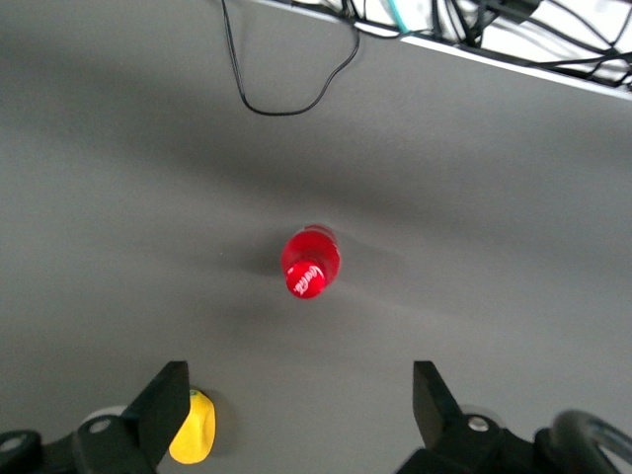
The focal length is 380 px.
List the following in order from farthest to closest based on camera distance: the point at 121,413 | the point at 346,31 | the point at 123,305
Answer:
the point at 123,305 → the point at 346,31 → the point at 121,413

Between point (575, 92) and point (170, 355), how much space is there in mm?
549

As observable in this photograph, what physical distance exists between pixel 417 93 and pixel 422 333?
0.27 m

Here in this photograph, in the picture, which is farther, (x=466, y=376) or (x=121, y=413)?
(x=466, y=376)

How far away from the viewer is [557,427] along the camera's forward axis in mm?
94

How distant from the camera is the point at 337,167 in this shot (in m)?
0.42

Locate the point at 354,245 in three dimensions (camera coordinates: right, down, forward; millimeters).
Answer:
(38, 9, 433)

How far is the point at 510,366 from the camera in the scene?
447 millimetres

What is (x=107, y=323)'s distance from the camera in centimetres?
44.2

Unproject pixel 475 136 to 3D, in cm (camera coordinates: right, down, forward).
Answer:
(17.2, -11.2, 42.2)

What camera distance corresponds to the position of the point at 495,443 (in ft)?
0.29

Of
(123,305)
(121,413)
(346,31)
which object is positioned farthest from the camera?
(123,305)

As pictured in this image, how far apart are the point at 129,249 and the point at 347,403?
12.22 inches

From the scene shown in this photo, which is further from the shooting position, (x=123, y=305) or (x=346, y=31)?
(x=123, y=305)

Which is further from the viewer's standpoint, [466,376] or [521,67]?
[466,376]

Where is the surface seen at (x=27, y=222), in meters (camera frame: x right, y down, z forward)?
(-0.336, -0.017, 0.431)

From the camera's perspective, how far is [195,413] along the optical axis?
1.347 feet

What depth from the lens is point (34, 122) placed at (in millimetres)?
420

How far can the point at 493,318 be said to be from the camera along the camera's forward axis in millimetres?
441

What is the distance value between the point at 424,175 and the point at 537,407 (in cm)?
31.0

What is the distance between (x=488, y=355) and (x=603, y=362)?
0.456ft

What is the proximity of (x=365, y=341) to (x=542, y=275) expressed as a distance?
21.8cm

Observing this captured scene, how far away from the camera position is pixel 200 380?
448mm
